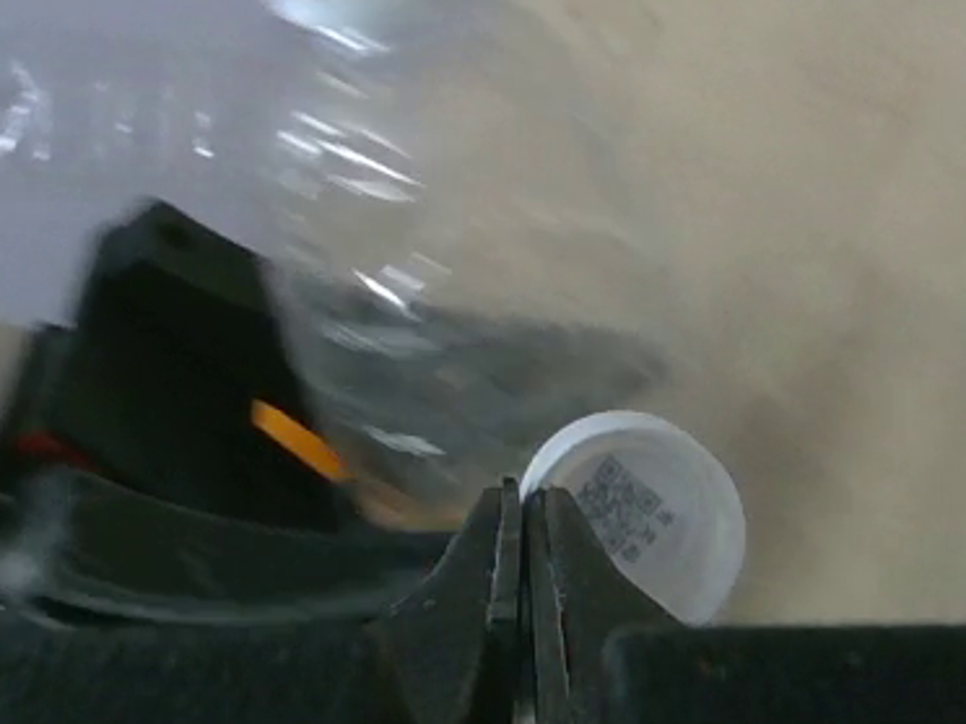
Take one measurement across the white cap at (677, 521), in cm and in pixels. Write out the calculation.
Real size ~ 3.2 cm
Endpoints: (565, 429), (739, 573)
Size in the image = sqrt((739 - 565)**2 + (573 - 429)**2) = 226 px
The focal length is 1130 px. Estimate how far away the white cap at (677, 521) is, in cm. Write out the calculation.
Depth = focal length * real size / size in the image = 1130 * 3.2 / 226 = 16.0 cm
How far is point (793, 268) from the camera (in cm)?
25.5
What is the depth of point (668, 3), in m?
0.305
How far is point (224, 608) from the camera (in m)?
0.181
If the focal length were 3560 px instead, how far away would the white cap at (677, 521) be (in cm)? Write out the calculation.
Depth = focal length * real size / size in the image = 3560 * 3.2 / 226 = 50.4 cm
